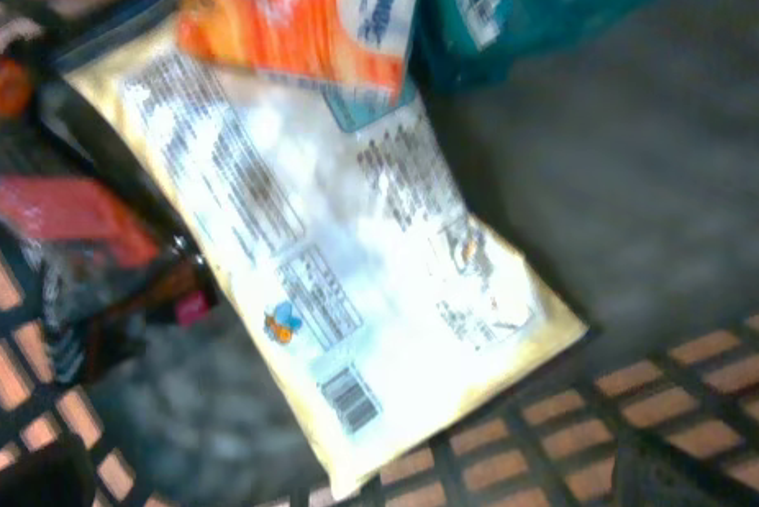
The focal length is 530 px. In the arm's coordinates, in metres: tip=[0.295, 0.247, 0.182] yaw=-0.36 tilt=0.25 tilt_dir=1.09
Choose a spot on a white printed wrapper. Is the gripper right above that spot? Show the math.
White printed wrapper: at (400, 312)
Spot straight below the gripper: (344, 293)
Offset right in the picture ~ 0.023 m
Offset up in the picture ~ -0.008 m
Picture right, in the arm's axes = (cos(yaw), sin(yaw)) = (cos(-0.36), sin(-0.36)) = (0.936, -0.352)
Picture up, in the arm's axes = (-sin(yaw), cos(yaw)) = (0.352, 0.936)
Move = offset right * picture right + offset up * picture up = 0.023 * (0.936, -0.352) + (-0.008) * (0.352, 0.936) = (0.019, -0.016) m
New position = tip + move = (0.295, 0.247) + (0.019, -0.016) = (0.314, 0.231) m
Length of the move = sqrt(0.019**2 + (-0.016)**2) = 0.025 m
Lined up (within 0.02 m)? 0.025 >= 0.02, so no
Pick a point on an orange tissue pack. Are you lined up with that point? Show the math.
Orange tissue pack: at (313, 30)
Spot straight below the gripper: (344, 293)
Offset right in the picture ~ -0.010 m
Offset up in the picture ~ 0.091 m
Picture right, in the arm's axes = (cos(yaw), sin(yaw)) = (cos(-0.36), sin(-0.36)) = (0.936, -0.352)
Picture up, in the arm's axes = (-sin(yaw), cos(yaw)) = (0.352, 0.936)
Move = offset right * picture right + offset up * picture up = -0.010 * (0.936, -0.352) + 0.091 * (0.352, 0.936) = (0.023, 0.089) m
New position = tip + move = (0.295, 0.247) + (0.023, 0.089) = (0.318, 0.336) m
Length of the move = sqrt(0.023**2 + 0.089**2) = 0.092 m
Lined up (within 0.02 m)? 0.092 >= 0.02, so no
